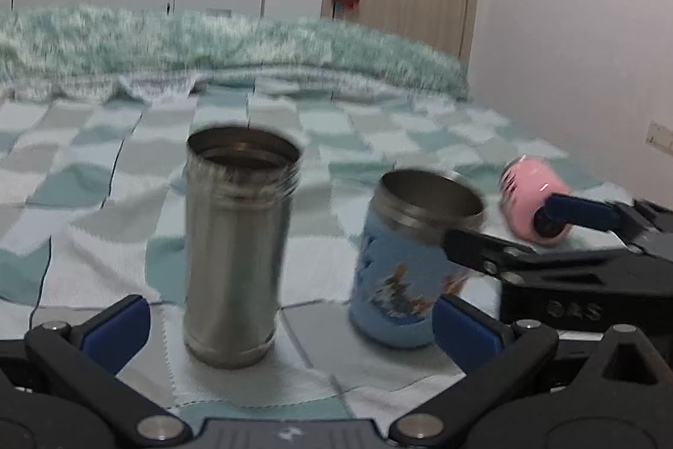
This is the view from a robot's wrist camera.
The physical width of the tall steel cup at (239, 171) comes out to 5.5 centimeters.
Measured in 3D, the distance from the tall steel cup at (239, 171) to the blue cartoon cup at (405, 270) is 12.9 centimeters.
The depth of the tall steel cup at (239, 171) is 21.6 centimeters.
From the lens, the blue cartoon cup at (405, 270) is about 27.5 centimeters away.
